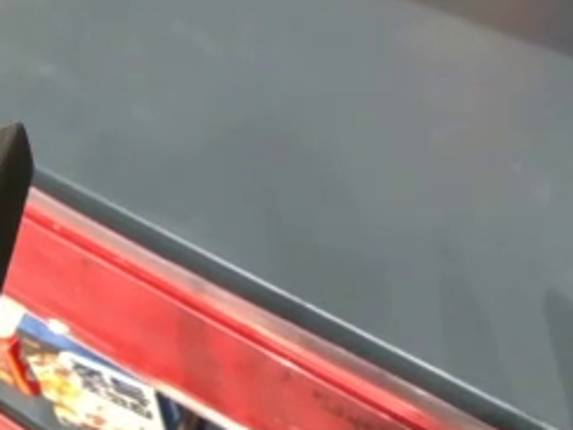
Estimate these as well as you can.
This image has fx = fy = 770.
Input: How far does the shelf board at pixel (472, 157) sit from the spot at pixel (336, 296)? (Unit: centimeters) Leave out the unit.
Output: 7.3
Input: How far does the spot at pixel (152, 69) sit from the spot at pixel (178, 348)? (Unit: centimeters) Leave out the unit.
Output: 10.3
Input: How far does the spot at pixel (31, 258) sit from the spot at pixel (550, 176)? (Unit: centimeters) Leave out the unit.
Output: 17.6
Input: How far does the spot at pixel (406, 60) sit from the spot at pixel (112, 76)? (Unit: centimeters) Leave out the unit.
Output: 11.0
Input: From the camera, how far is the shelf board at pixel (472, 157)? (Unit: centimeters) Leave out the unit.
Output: 26.6
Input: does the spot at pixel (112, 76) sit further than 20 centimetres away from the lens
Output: yes
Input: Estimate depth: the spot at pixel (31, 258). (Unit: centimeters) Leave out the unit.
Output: 25.7
